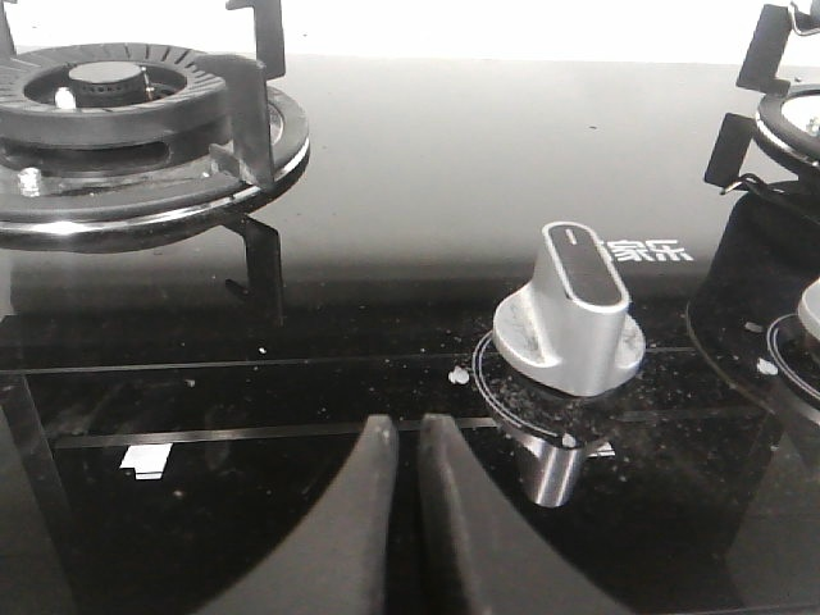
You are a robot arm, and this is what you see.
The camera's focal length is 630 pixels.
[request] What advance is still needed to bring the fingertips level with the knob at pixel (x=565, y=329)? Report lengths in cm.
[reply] 5.2 cm.
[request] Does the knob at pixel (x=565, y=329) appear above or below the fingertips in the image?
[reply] The knob at pixel (x=565, y=329) appears above the fingertips in the image.
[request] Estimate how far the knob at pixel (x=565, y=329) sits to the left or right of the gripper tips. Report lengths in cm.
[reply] Estimate: 4.1 cm right.
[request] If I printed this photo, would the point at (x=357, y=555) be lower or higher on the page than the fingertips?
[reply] In the photo, the point at (x=357, y=555) appears lower than the fingertips.
